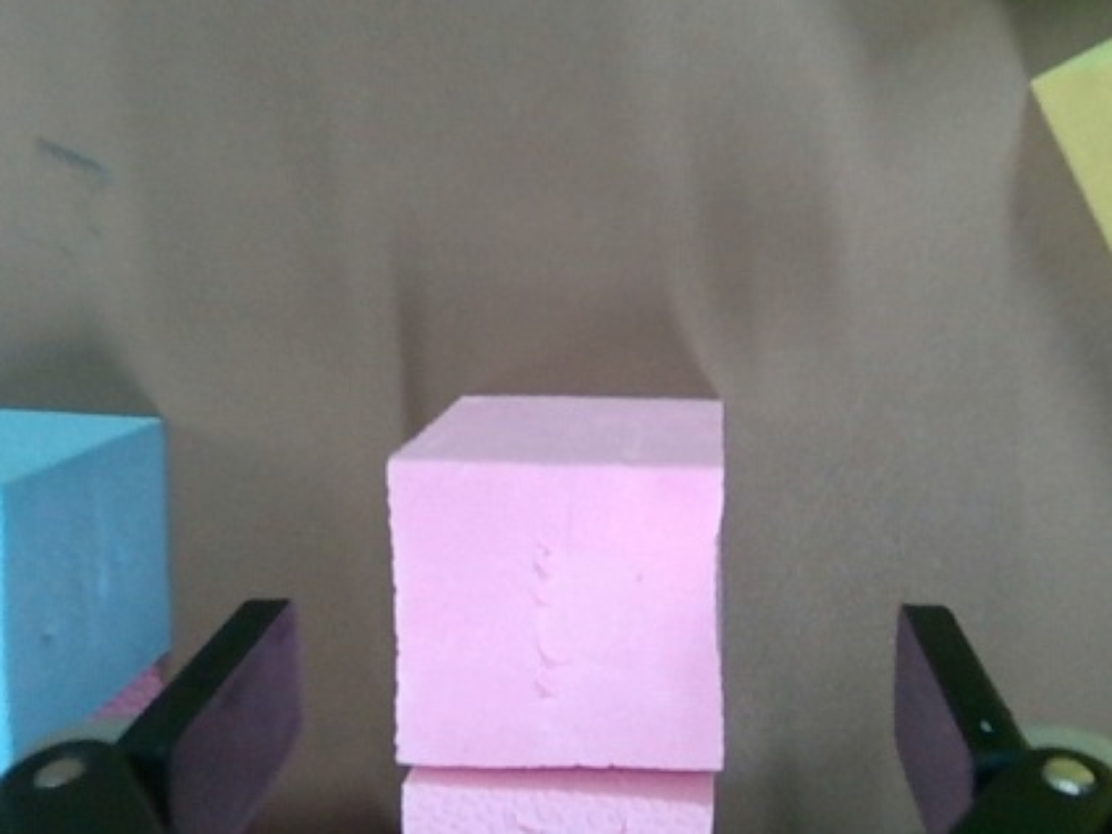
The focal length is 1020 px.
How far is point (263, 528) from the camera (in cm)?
25.1
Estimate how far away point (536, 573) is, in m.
0.17
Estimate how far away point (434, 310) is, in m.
0.24
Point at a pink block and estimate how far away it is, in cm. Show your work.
Pixel: (557, 523)
Edge pixels: (397, 583), (717, 583)
Apparent size = 717 - 397 = 320 px
Actual size: about 5.5 cm
Depth = focal length * actual size / apparent size = 1020 * 5.5 / 320 = 17.5 cm
